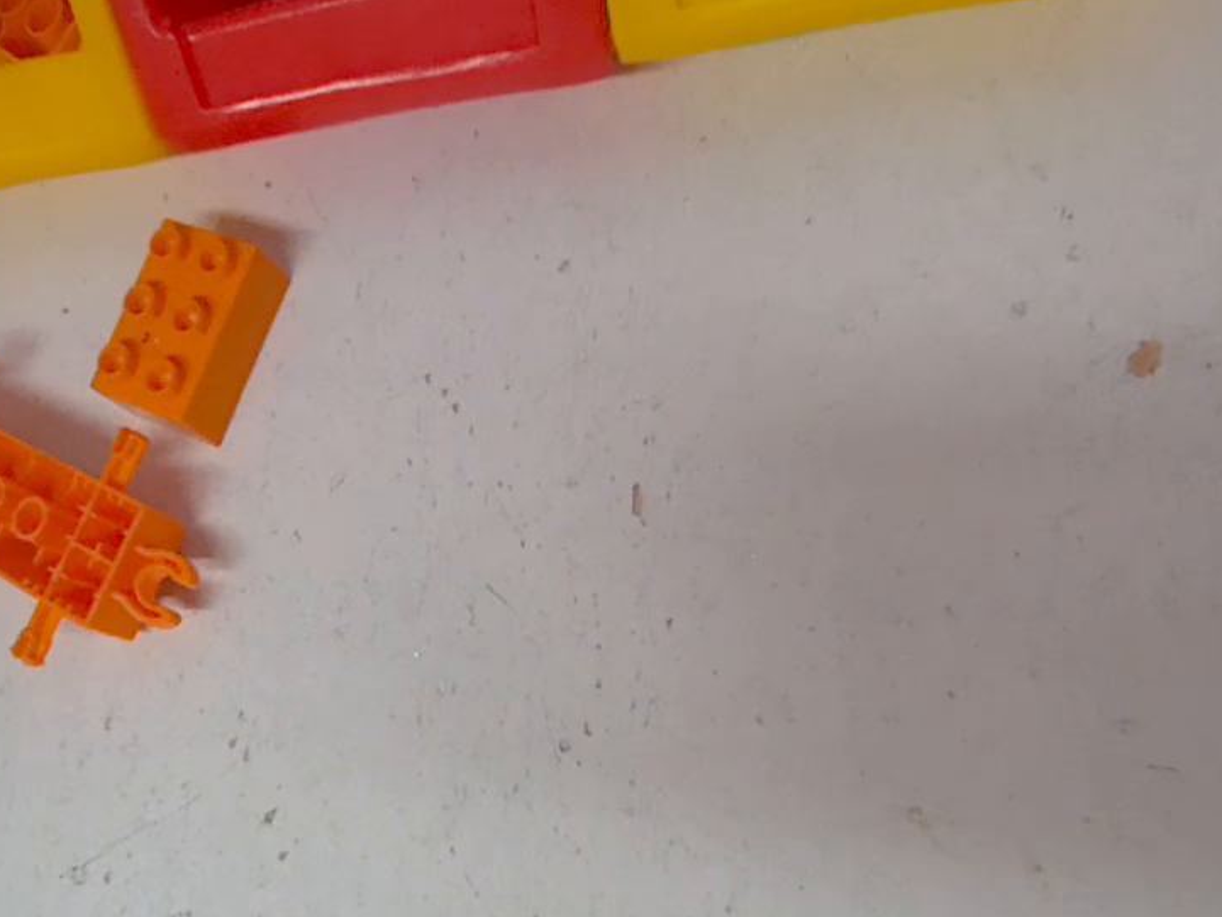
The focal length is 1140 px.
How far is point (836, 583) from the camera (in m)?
0.25
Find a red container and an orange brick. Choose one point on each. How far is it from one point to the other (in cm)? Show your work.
Red container: pixel (253, 61), depth ≈ 28.2 cm
Orange brick: pixel (207, 294), depth ≈ 29.5 cm
Offset across the image ≈ 5.3 cm
Depth offset = 29.5 - 28.2 = 1.3 cm
Total distance = √(offset across the image² + depth offset²) = √(5.3² + 1.3²) = 5.5 cm
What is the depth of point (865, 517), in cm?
24.8
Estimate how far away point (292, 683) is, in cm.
28.2
